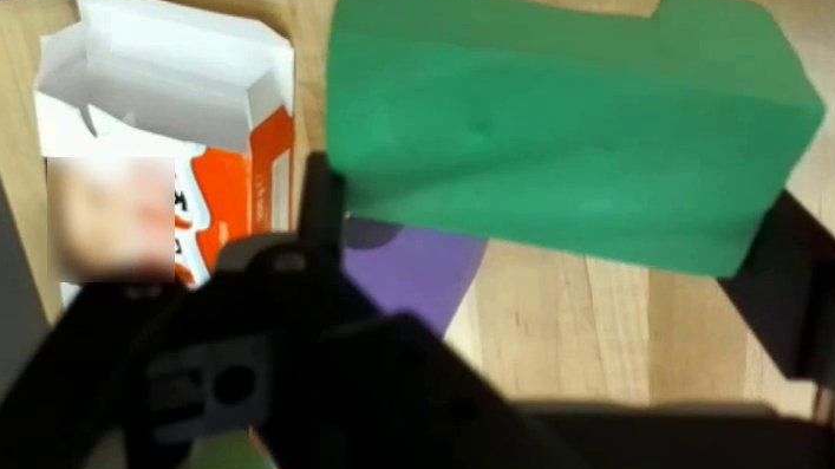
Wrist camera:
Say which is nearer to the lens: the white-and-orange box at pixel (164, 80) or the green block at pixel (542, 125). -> the green block
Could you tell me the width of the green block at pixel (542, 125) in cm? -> I'd say 4.0 cm.
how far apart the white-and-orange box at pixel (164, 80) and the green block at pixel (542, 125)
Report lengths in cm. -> Roughly 17.3 cm in a straight line.
